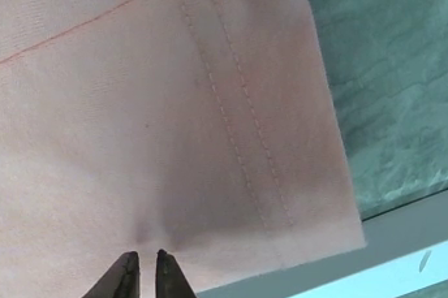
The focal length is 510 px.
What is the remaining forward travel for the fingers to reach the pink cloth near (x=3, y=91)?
about 0.7 inches
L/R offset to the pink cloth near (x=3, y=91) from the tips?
left: 1.3 inches
